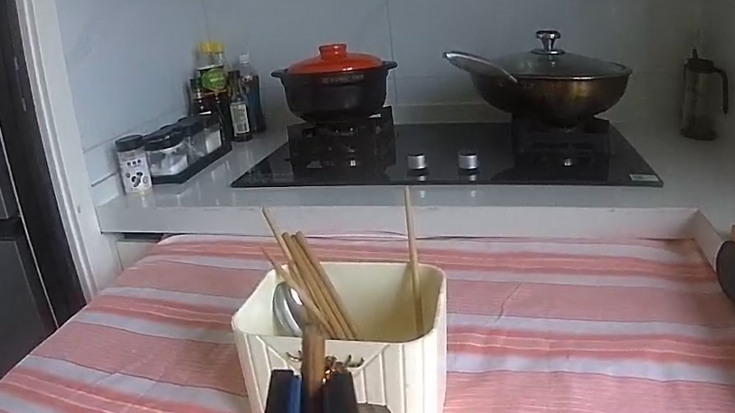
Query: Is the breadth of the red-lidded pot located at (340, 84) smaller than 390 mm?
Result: yes
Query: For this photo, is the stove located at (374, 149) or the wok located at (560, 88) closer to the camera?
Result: the wok
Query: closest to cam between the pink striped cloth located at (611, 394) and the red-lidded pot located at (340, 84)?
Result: the pink striped cloth
